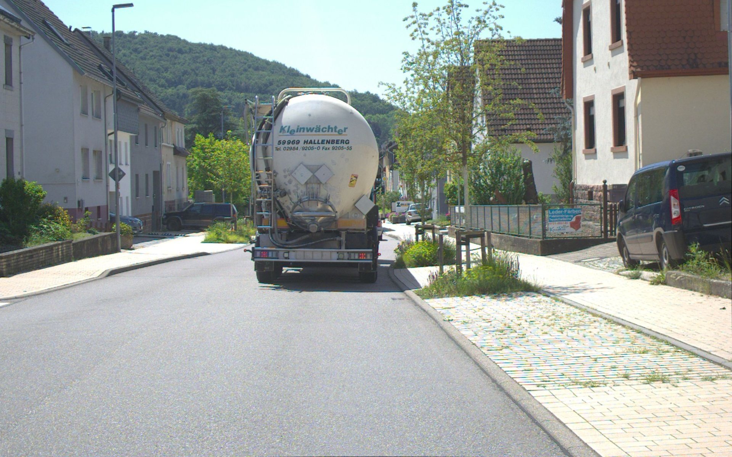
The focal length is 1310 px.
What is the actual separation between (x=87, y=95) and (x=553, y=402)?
151ft

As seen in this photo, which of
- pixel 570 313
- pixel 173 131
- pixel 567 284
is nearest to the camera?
pixel 570 313

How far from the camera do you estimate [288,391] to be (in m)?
10.6

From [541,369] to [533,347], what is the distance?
1781 mm

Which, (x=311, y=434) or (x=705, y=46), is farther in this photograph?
(x=705, y=46)

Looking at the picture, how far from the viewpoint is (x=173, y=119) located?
7770 cm

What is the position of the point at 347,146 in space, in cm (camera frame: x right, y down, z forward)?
(-30, -144, 2453)

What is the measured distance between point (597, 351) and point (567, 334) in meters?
1.77

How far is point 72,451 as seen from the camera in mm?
7978

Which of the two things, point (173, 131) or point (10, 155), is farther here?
point (173, 131)

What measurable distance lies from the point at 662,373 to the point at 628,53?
25470 mm

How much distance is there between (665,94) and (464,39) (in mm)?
12544

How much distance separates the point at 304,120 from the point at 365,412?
50.6 ft

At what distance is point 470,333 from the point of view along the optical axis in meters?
15.5

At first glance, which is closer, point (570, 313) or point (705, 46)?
point (570, 313)

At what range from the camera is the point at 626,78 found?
118 feet

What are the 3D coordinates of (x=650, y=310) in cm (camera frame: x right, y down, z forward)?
(371, 111, 1689)

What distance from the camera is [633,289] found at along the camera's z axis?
2063 centimetres

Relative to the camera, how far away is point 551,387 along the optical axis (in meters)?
10.7

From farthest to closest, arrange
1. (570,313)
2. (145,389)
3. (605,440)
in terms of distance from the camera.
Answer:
1. (570,313)
2. (145,389)
3. (605,440)

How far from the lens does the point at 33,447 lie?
8.08 meters

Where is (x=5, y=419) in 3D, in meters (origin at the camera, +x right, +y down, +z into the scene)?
(-2.51, 1.36, 9.16)

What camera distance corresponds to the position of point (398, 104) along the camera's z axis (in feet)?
114
